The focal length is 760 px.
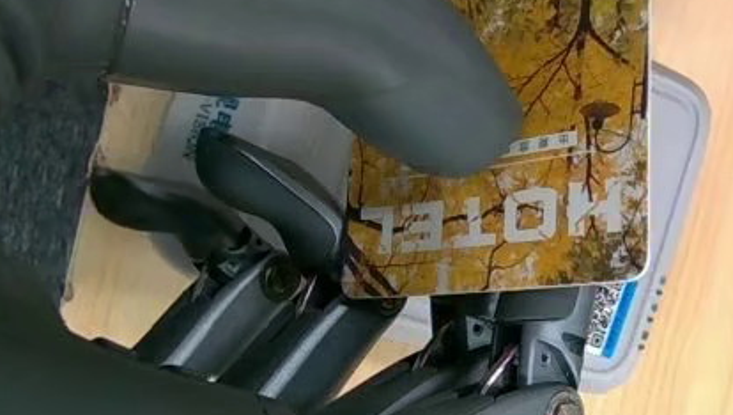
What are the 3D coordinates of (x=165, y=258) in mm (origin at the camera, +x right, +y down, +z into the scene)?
(-52, 14, 217)

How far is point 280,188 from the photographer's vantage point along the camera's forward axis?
0.485ft

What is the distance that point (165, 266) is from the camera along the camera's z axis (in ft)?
0.712

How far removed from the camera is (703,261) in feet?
0.728

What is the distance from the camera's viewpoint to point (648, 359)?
0.220 meters

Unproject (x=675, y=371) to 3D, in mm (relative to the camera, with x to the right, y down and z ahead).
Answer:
(95, 51, 222)

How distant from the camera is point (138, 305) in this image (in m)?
0.217

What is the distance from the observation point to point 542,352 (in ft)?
0.420

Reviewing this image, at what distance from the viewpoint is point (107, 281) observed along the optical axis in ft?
0.706

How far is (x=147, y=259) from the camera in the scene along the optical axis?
216 millimetres

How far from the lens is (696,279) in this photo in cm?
22.2
